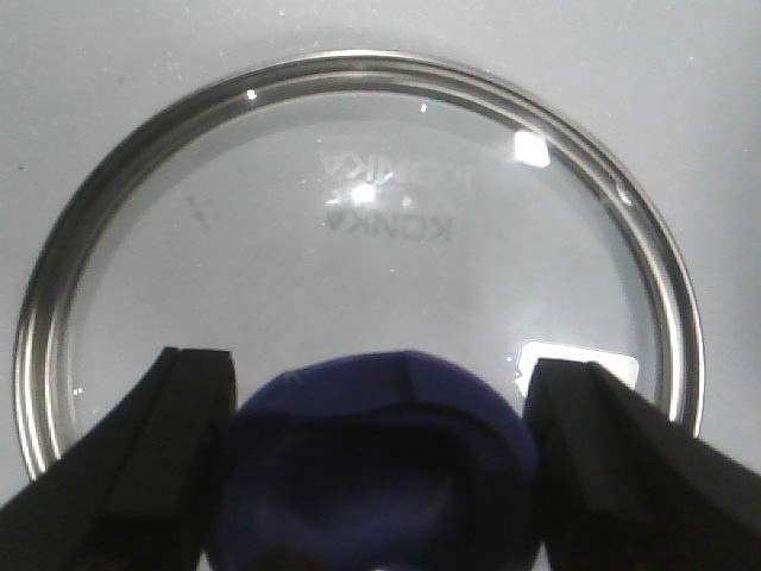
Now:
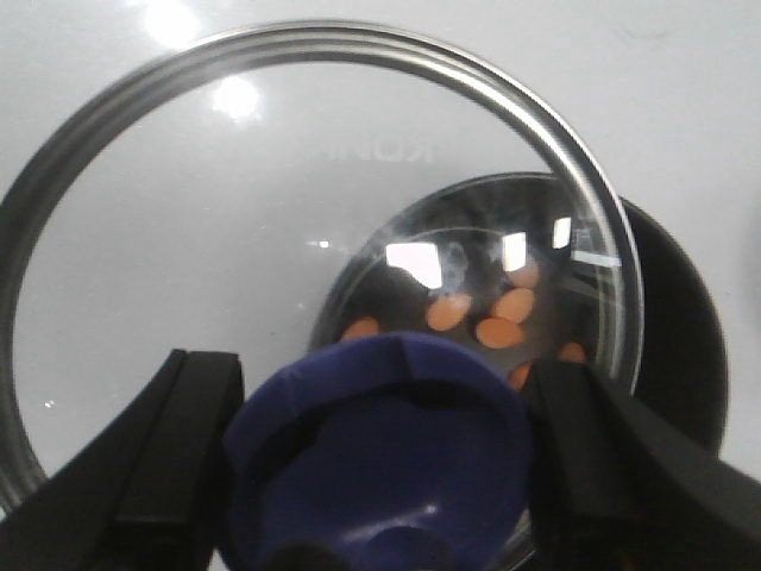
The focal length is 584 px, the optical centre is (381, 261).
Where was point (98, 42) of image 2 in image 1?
out of view
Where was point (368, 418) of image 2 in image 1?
moved
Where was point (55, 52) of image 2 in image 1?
out of view
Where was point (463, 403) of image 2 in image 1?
moved
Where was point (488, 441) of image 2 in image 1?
moved
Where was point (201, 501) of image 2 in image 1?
on the gripper
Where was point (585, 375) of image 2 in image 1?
on the gripper
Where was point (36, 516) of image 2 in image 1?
on the gripper
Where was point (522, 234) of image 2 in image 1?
out of view
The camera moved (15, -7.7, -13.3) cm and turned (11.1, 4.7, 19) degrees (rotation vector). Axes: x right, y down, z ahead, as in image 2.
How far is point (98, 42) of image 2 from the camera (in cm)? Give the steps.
In image 1: out of view, so can't triangulate
Depth by eye ≈ 28.7 cm
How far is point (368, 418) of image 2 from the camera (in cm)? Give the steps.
In image 1: it moved, so can't triangulate
Depth by eye ≈ 10.1 cm
